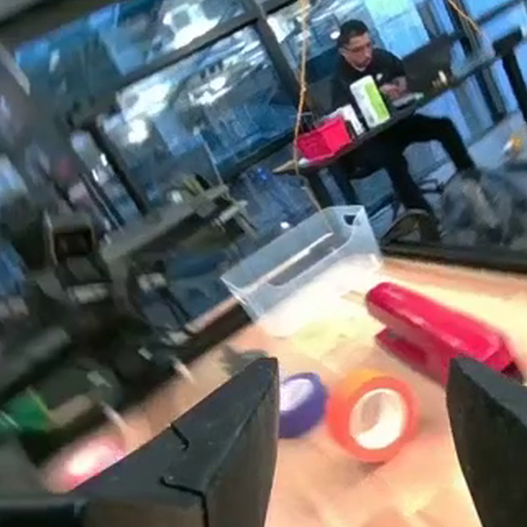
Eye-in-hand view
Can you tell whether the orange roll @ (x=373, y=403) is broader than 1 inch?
Yep
